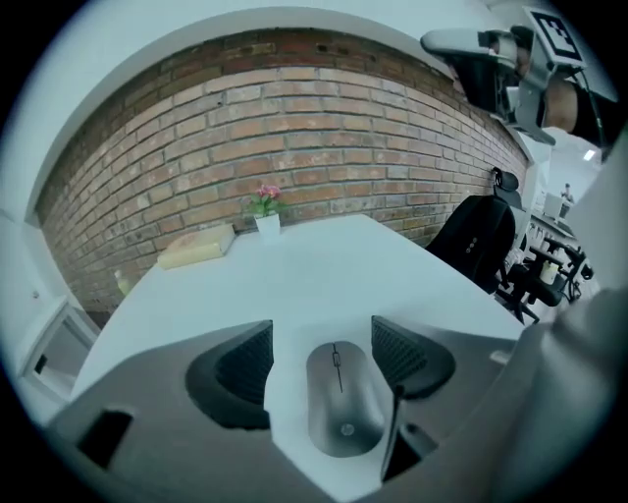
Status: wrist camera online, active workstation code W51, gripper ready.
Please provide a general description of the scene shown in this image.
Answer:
A wide-angle view shows a white table with a computer mouse between the jaws of a gripper in the foreground. A small potted plant with pink flowers and a pale yellow object rest toward the back of the table, in front of a brick wall. Black office chairs and part of a brighter room are visible on the right.
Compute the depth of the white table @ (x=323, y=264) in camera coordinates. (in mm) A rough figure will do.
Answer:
306 mm
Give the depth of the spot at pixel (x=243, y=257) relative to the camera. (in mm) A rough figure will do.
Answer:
363 mm
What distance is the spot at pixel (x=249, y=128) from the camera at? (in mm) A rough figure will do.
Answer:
355 mm
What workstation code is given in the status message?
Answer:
W51
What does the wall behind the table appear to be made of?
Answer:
The wall appears to be made of reddish-brown bricks.
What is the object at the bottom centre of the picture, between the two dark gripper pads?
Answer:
A computer mouse
